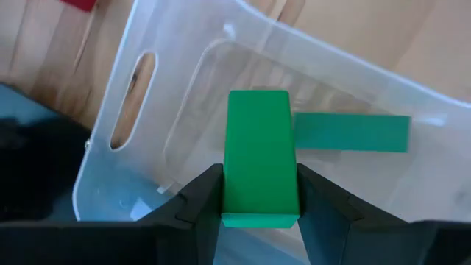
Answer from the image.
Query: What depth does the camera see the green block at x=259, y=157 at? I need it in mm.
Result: 98 mm
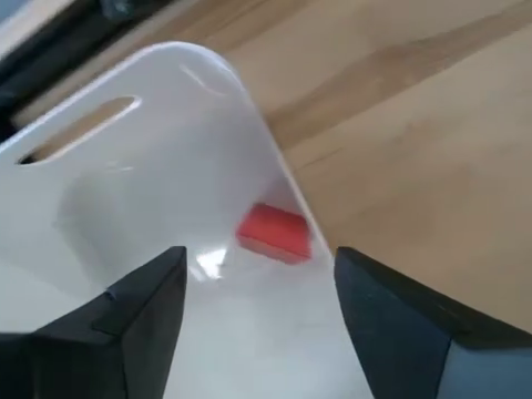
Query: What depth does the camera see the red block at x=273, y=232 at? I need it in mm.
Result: 174 mm
